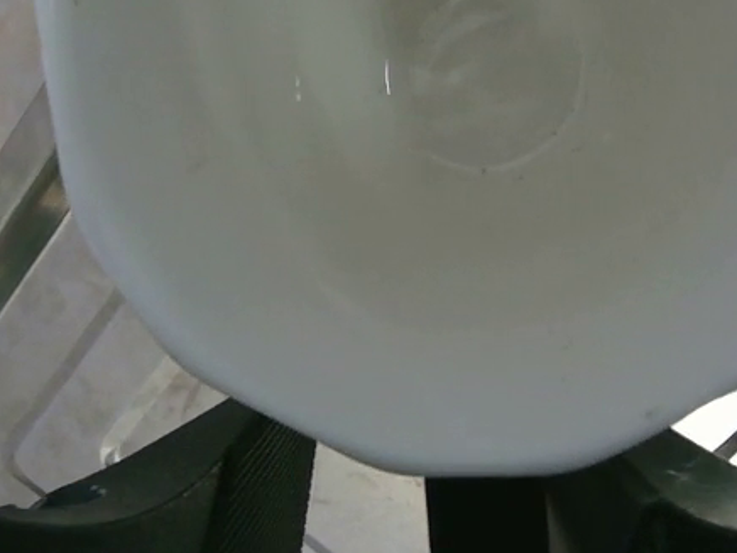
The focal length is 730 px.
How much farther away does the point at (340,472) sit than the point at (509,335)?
Around 13.0 cm
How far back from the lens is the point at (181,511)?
Around 7.0 cm
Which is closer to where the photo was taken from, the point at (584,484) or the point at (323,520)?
The point at (584,484)
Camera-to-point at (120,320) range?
Around 20.6 cm
